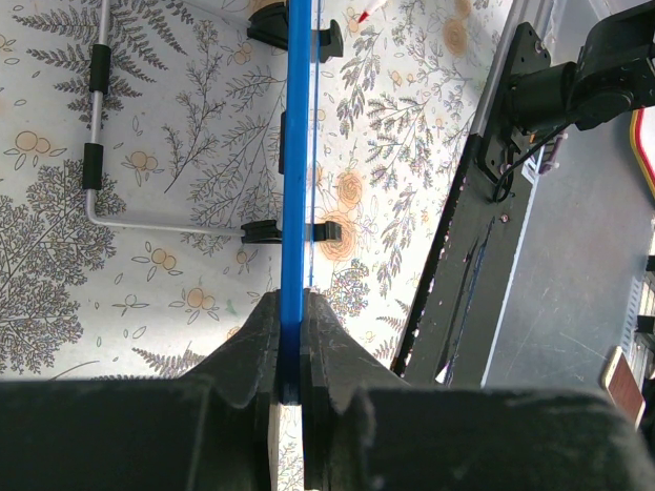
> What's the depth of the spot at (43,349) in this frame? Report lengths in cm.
23.9 cm
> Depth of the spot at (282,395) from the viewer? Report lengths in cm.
10.9 cm
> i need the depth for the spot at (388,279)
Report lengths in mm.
407 mm
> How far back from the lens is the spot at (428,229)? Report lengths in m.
0.441 m
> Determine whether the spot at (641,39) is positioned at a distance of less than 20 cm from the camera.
no
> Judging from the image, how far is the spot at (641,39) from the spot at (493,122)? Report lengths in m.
0.138 m
